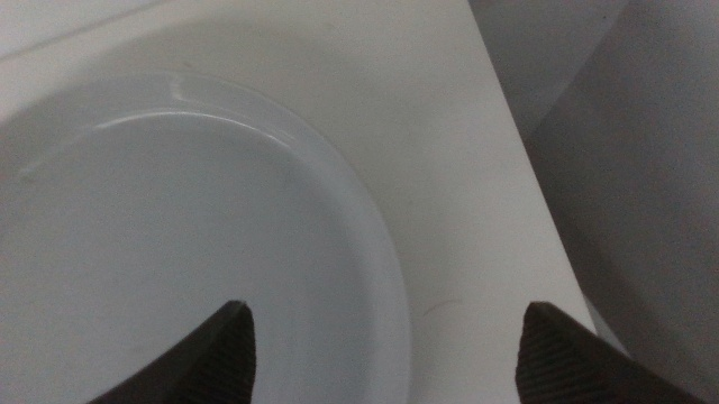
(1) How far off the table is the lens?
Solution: 18.3 cm
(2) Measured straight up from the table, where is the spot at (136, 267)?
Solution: 0.0 cm
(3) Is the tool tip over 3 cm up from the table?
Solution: yes
